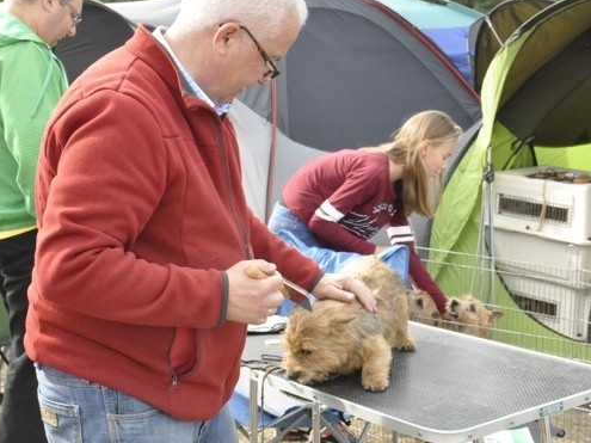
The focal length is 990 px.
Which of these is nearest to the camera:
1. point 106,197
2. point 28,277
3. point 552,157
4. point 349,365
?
point 106,197

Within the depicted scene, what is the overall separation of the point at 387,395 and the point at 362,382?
0.26ft

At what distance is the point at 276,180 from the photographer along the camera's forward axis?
6.11 m

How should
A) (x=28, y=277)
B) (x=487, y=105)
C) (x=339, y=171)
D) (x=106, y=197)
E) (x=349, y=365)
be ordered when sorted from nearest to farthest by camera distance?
(x=106, y=197)
(x=349, y=365)
(x=28, y=277)
(x=339, y=171)
(x=487, y=105)

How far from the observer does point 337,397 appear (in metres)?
2.45

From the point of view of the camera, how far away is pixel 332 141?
6.31 metres

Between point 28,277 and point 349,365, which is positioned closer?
point 349,365

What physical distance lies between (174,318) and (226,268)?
177 millimetres

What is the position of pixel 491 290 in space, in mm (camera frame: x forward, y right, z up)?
(5136, 1017, -360)

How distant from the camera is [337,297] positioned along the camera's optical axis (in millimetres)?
2373

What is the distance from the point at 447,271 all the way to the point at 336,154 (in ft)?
4.38

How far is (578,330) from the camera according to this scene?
4814 mm

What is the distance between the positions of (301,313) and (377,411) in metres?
0.32

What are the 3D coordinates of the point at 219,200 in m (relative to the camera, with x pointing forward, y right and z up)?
(1.72, -0.13, 0.04)

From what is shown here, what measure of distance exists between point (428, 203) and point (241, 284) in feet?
8.96

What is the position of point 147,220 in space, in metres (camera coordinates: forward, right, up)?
(1.61, -0.24, 0.00)

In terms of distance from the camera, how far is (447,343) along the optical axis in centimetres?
296

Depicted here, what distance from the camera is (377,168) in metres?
4.21

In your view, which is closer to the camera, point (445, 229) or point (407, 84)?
point (445, 229)

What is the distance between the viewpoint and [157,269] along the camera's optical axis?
159cm

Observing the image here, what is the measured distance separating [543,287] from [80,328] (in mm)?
3694

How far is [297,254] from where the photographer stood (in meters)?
2.28
